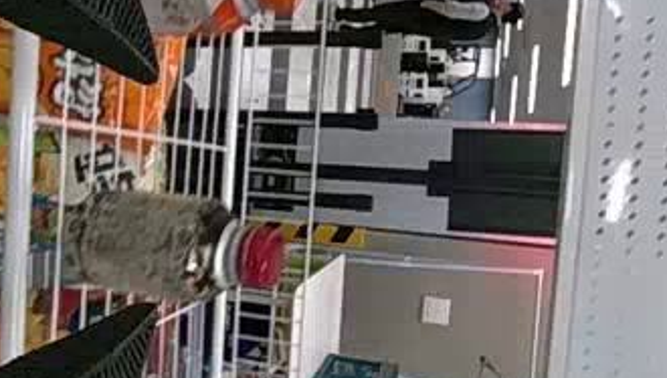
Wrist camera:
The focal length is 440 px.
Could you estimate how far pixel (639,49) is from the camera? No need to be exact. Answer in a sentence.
The range from the camera to pixel (639,49) is 39 cm.
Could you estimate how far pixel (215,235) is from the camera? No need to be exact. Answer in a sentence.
The range from the camera to pixel (215,235) is 25 cm.
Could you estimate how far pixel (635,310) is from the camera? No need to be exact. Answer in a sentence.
The range from the camera to pixel (635,310) is 39 cm.
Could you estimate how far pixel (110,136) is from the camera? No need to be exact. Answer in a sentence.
The range from the camera to pixel (110,136) is 47 cm.
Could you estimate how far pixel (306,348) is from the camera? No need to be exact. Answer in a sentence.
The range from the camera to pixel (306,348) is 128 cm.
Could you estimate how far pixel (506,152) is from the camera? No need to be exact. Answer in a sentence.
The range from the camera to pixel (506,152) is 138 cm.
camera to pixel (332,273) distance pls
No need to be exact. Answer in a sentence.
The estimated depth of pixel (332,273) from the camera is 152 cm.
